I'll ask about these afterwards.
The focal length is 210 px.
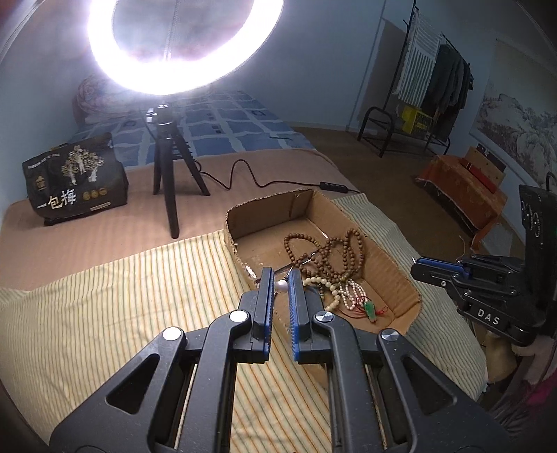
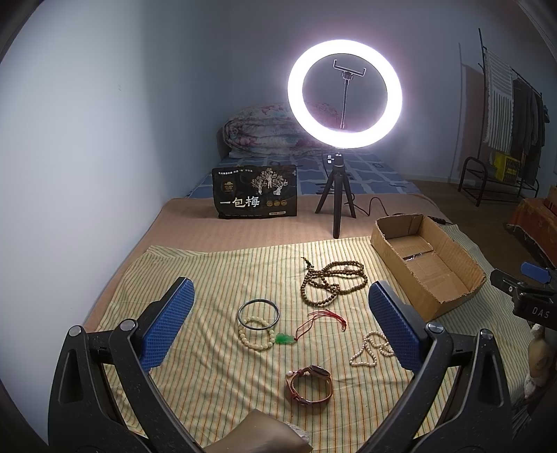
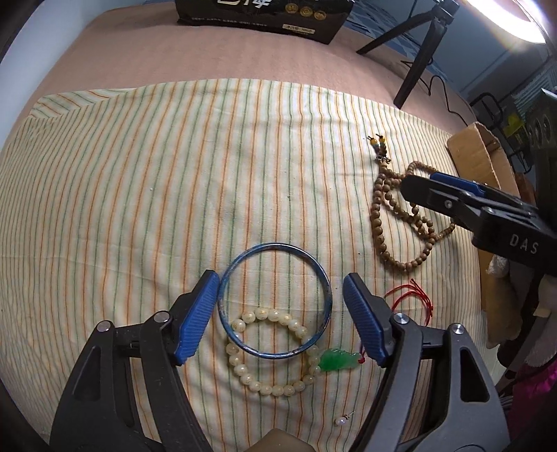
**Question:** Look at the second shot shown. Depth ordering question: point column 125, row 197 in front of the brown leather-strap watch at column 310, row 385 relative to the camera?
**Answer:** No

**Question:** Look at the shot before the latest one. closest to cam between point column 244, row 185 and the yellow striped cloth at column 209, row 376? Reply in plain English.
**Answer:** The yellow striped cloth at column 209, row 376 sits closer.

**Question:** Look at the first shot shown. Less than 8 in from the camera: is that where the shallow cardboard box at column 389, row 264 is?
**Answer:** No

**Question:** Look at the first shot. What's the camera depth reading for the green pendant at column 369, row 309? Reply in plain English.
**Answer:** Roughly 10.4 in.

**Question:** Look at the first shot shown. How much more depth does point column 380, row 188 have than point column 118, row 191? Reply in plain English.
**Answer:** About 37.3 in further away.

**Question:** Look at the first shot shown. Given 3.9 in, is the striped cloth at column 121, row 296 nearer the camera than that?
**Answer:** No

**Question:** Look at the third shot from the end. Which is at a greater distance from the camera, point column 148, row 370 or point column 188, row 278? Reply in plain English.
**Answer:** My answer is point column 188, row 278.

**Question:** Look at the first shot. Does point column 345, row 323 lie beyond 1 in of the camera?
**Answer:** Yes

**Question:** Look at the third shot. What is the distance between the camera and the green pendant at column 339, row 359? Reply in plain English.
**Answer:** The green pendant at column 339, row 359 sits about 4.7 in away.

